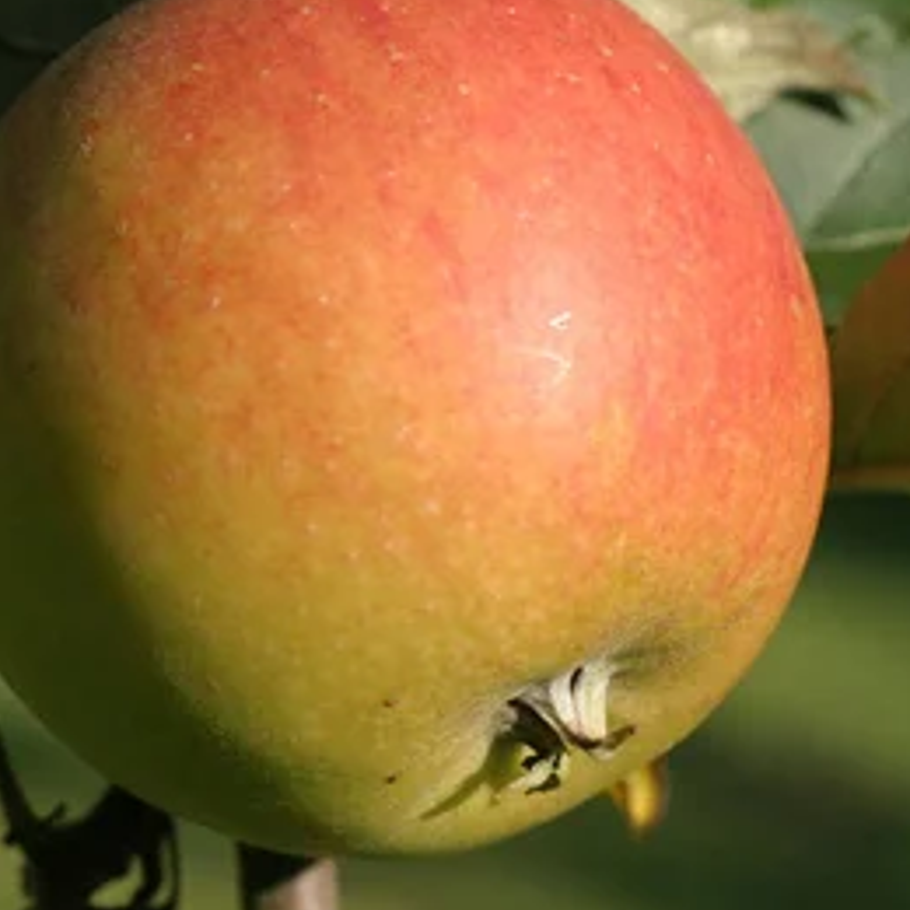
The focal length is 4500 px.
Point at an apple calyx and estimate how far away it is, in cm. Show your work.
Pixel: (561, 726)
Endpoints: (509, 785), (610, 670)
Size in pixels = sqrt((610 - 509)^2 + (785 - 670)^2) = 153 px
Real size ≈ 1.2 cm
Distance = focal length * real size / size in pixels = 4500 * 1.2 / 153 = 35.3 cm
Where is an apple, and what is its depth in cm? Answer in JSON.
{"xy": [369, 397], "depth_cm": 33.8}
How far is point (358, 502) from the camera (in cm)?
33.7
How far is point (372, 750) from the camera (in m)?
0.348
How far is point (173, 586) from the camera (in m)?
0.339
